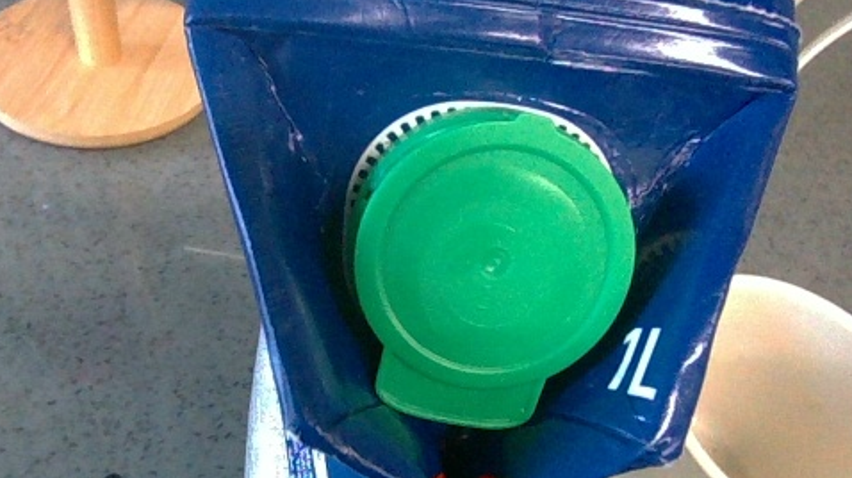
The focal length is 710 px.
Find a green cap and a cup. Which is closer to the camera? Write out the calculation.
Green cap: pixel (489, 232), depth ≈ 7.4 cm
Cup: pixel (801, 473), depth ≈ 26.0 cm
Comparison: 7.4 < 26.0
Closer: green cap
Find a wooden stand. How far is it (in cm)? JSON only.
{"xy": [81, 66], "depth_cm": 37.1}
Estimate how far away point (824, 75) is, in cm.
52.2
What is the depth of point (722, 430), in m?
0.291
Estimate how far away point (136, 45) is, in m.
0.388
